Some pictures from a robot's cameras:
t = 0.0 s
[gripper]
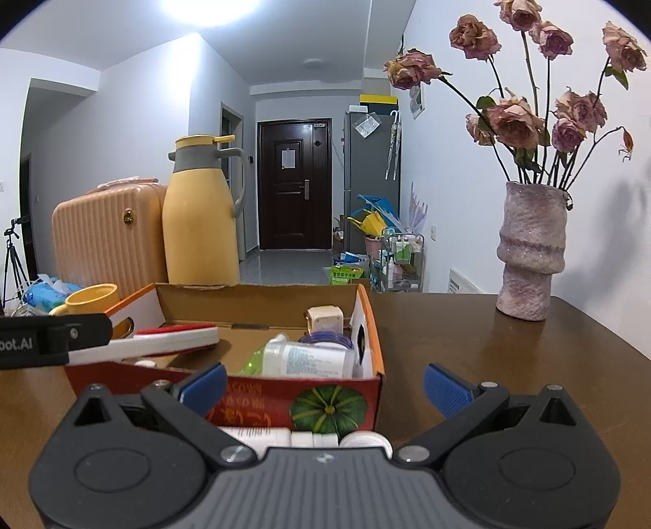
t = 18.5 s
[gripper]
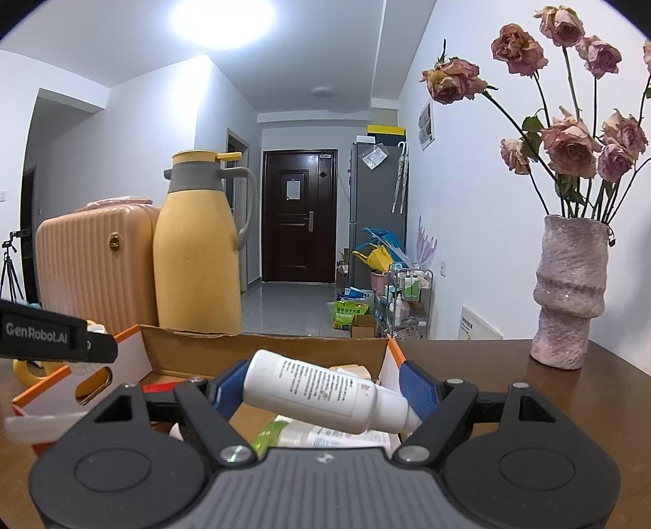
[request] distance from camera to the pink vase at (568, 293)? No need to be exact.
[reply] 34 cm
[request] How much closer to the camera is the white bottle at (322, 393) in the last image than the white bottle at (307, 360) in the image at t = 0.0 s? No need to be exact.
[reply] 15 cm
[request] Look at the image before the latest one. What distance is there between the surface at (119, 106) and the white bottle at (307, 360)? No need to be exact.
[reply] 351 cm
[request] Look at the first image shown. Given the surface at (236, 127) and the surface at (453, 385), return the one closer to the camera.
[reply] The surface at (453, 385)
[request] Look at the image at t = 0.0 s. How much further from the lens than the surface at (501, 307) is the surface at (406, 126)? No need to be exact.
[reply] 184 cm
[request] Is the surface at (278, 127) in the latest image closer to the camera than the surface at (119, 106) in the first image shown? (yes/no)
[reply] No
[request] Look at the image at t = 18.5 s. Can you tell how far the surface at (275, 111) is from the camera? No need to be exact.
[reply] 393 cm
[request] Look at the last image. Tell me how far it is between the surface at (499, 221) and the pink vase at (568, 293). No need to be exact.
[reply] 79 cm
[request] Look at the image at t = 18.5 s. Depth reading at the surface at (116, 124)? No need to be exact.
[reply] 228 cm
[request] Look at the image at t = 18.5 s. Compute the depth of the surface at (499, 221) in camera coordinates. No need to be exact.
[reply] 102 cm
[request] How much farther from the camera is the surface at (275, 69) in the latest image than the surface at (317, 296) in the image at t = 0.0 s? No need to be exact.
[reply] 222 cm
